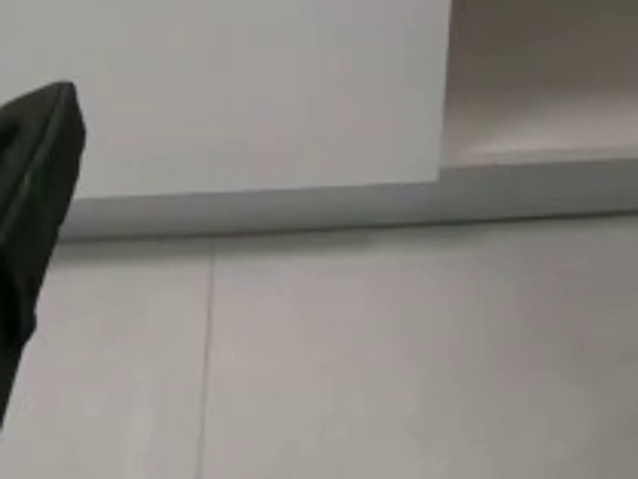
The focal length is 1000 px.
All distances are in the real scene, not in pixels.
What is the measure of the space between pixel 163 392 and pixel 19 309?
790mm

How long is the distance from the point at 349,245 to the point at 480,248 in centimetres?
12.7

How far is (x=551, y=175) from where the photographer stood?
964 millimetres

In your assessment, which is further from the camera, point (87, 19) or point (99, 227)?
point (99, 227)

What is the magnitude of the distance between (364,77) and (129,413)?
343 millimetres

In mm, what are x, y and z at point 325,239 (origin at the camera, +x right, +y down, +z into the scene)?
(9, -1, 986)

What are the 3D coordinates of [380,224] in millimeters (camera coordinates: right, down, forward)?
(63, -16, 995)

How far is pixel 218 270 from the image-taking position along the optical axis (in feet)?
3.16

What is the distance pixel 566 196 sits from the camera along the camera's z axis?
0.98 metres

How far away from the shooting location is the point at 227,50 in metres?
0.79

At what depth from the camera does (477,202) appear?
986mm

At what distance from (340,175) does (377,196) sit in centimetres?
9.4

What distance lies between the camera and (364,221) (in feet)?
3.26

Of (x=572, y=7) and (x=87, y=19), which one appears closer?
(x=87, y=19)

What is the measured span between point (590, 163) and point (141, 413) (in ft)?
1.56

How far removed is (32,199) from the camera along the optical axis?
0.353 feet

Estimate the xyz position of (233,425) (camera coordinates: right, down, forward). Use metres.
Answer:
(-0.068, 0.153, 0.855)

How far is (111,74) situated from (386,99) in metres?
0.22

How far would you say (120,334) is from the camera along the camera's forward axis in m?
0.92

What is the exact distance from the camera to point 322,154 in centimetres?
86.7
